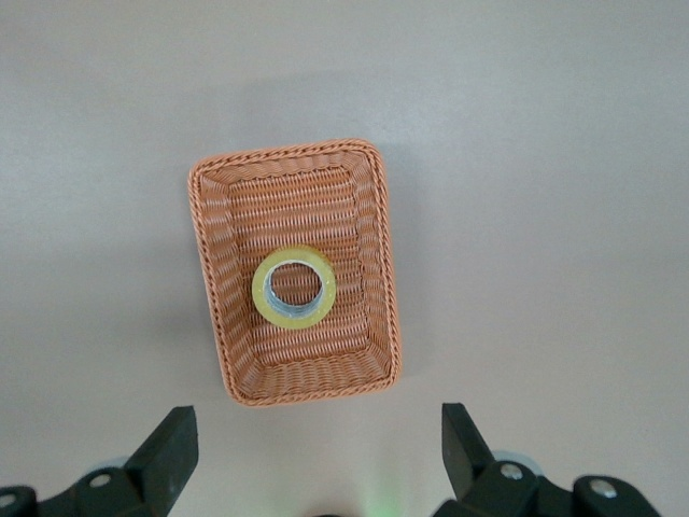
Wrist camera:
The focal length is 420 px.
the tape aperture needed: 110 mm
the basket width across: 241 mm
